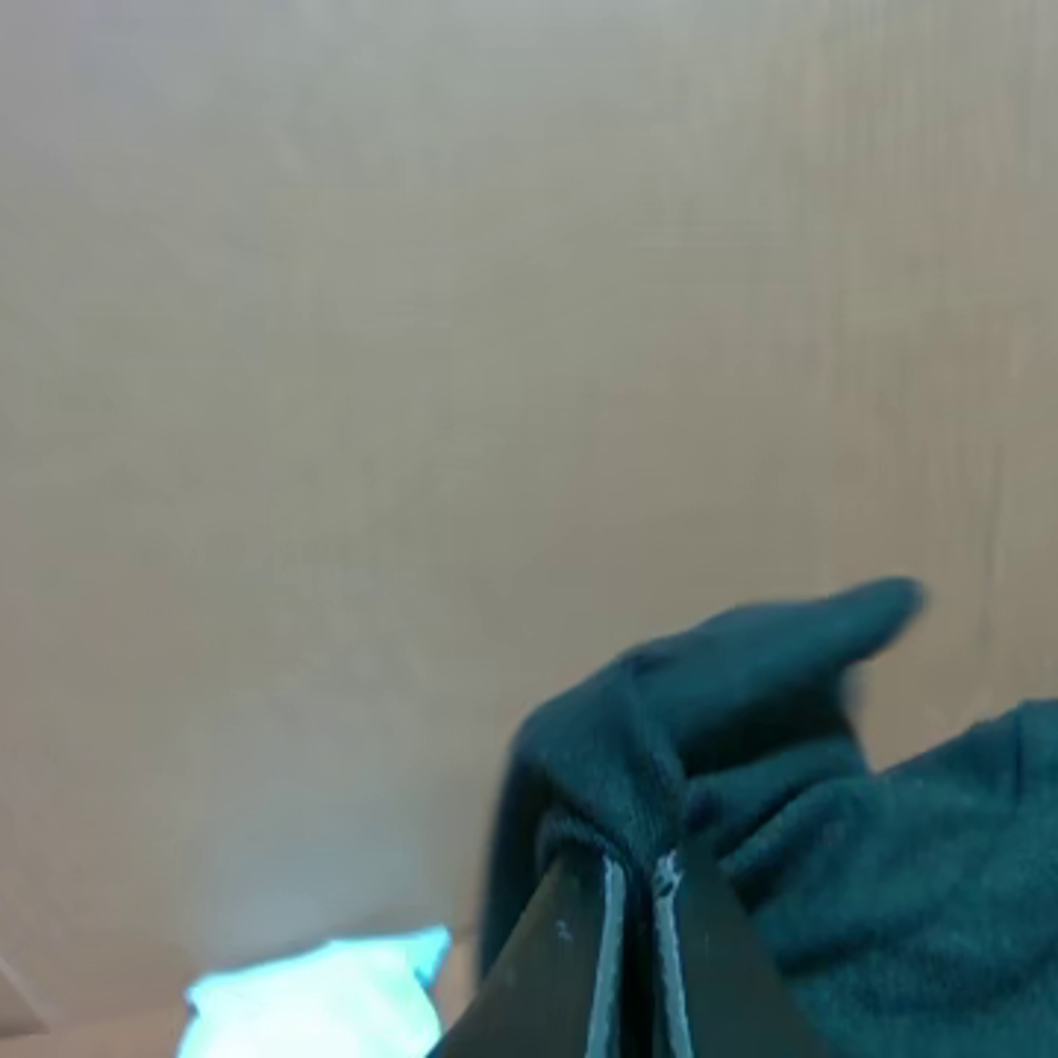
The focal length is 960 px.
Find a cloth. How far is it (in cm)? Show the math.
Position in the image: (336, 1000)
Edge pixels: (189, 991), (424, 991)
Span in the image = 424 - 189 = 235 px
Actual span ≈ 19.4 cm
Distance = focal length * actual span / span in the image = 960 * 19.4 / 235 = 79.3 cm
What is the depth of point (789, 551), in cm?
67.4
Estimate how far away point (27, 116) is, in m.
0.456
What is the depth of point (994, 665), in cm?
77.6
